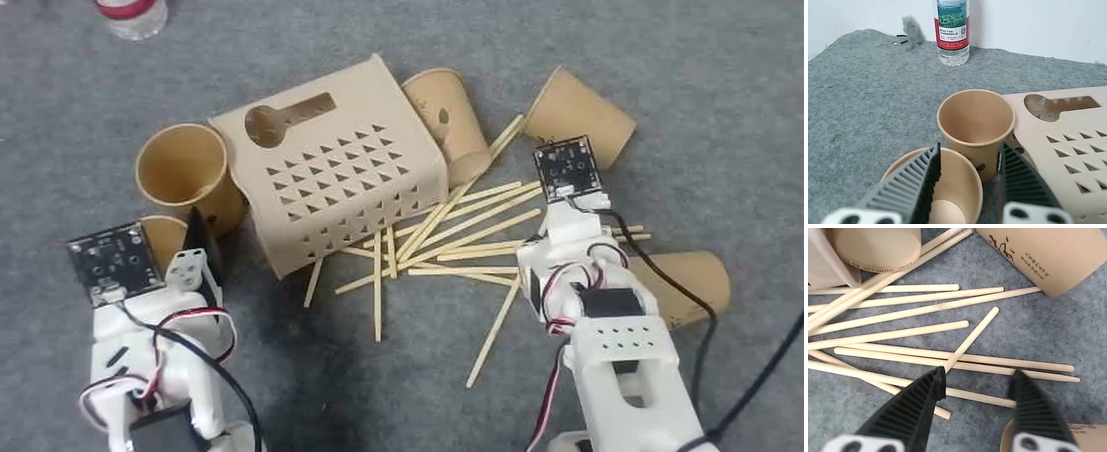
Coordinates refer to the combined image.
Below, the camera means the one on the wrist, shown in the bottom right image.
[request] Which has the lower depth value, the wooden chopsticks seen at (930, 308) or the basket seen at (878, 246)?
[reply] the basket
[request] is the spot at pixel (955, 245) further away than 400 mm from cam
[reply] nope
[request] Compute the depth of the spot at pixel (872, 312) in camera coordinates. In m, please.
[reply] 0.170 m
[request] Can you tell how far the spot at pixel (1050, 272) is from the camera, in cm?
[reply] 15.5 cm
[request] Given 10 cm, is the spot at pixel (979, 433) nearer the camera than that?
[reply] nope
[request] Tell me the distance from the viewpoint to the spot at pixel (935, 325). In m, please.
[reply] 0.169 m
